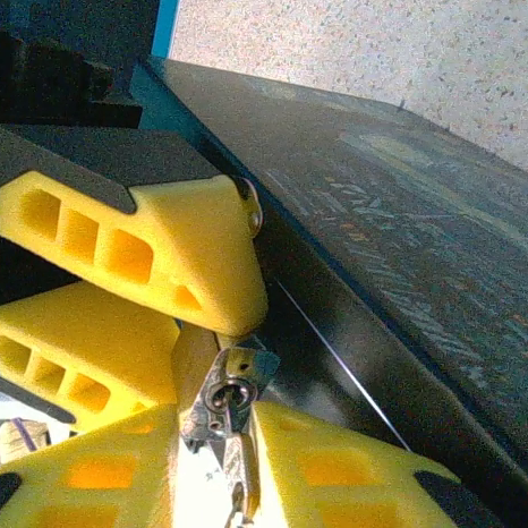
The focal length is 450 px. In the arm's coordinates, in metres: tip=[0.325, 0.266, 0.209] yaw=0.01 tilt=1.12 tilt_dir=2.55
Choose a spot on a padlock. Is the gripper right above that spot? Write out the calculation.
Padlock: pixel (233, 396)
Going straight down, the gripper lands at: (232, 421)
Error right in the picture ≈ -0.001 m
Error up in the picture ≈ 0.005 m
Picture right, in the arm's axes = (cos(yaw), sin(yaw)) = (cos(0.01), sin(0.01)) = (1.000, 0.010)
Picture up, in the arm's axes = (-sin(yaw), cos(yaw)) = (-0.010, 1.000)
Move = error right * picture right + error up * picture up = -0.001 * (1.000, 0.010) + 0.005 * (-0.010, 1.000) = (-0.001, 0.005) m
Goal = tip + move = (0.325, 0.266) + (-0.001, 0.005) = (0.324, 0.271) m
Length of the move = sqrt((-0.001)^2 + 0.005^2) = 0.005 m
Lined up (within 0.02 m)? 0.005 < 0.02, so yes
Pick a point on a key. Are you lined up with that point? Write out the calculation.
Key: pixel (238, 466)
Going straight down, the gripper lands at: (232, 421)
Error right in the picture ≈ 0.006 m
Error up in the picture ≈ -0.007 m
Picture right, in the arm's axes = (cos(yaw), sin(yaw)) = (cos(0.01), sin(0.01)) = (1.000, 0.010)
Picture up, in the arm's axes = (-sin(yaw), cos(yaw)) = (-0.010, 1.000)
Move = error right * picture right + error up * picture up = 0.006 * (1.000, 0.010) + (-0.007) * (-0.010, 1.000) = (0.006, -0.007) m
Goal = tip + move = (0.325, 0.266) + (0.006, -0.007) = (0.331, 0.259) m
Length of the move = sqrt(0.006^2 + (-0.007)^2) = 0.009 m
Lined up (within 0.02 m)? 0.009 < 0.02, so yes
